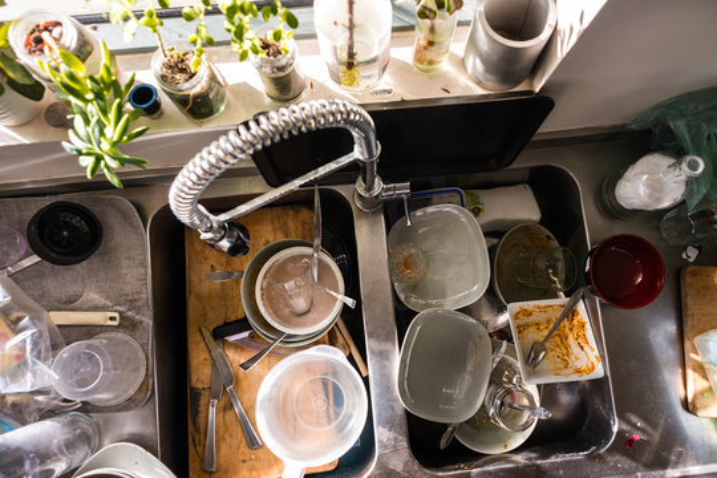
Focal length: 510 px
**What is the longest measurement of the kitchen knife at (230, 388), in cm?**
21.6 centimetres

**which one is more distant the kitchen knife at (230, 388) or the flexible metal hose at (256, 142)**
the kitchen knife

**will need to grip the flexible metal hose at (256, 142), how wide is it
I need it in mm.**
29 millimetres

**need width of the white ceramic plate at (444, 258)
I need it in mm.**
180 millimetres

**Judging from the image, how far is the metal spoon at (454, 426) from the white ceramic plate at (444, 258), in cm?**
27.4 centimetres

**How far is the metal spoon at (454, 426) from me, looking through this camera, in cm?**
81.4 centimetres

